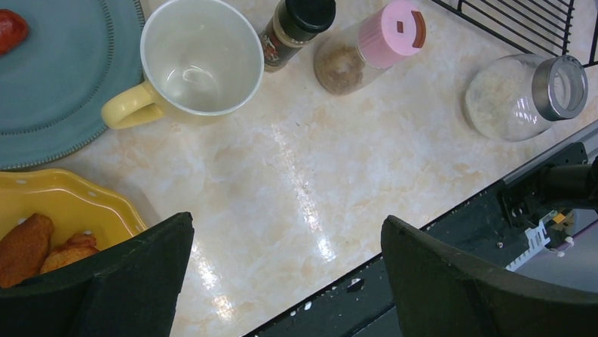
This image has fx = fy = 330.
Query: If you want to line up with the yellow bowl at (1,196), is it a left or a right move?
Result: Left.
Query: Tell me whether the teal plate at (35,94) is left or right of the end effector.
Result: Left.
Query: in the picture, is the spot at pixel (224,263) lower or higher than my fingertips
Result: Lower.
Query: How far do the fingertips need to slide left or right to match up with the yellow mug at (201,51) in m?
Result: Left 0.070 m.
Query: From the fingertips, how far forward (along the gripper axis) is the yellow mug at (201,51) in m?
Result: 0.182 m.
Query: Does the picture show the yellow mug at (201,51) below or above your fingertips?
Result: Above.
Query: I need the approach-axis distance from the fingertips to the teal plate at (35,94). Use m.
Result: 0.140 m.
